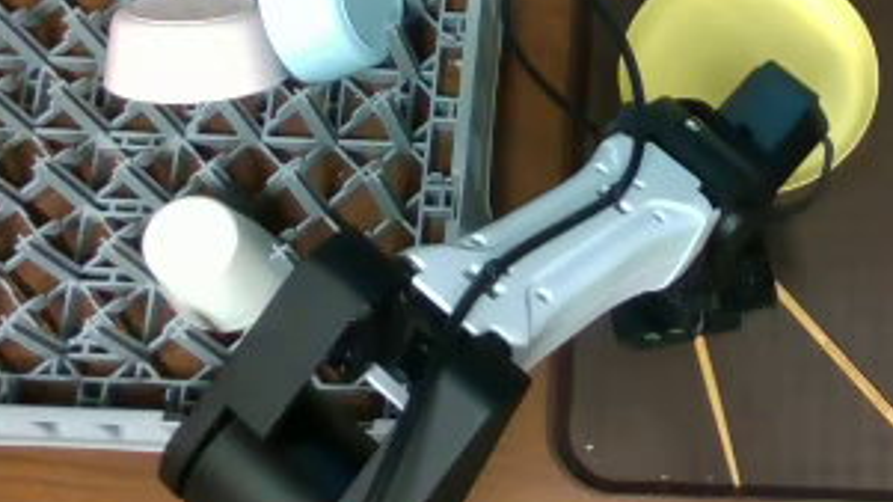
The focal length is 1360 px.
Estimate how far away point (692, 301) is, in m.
0.78
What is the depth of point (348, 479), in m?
0.48
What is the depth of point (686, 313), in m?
0.80
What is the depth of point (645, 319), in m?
0.81
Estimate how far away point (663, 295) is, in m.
0.78
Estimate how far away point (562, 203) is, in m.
0.57
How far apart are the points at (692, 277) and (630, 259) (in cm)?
16.9
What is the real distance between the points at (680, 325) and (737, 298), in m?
0.04
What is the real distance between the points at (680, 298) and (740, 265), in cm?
6.0
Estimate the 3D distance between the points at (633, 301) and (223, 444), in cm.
36.0
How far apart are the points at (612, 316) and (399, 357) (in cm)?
31.6
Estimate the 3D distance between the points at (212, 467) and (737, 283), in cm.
39.3
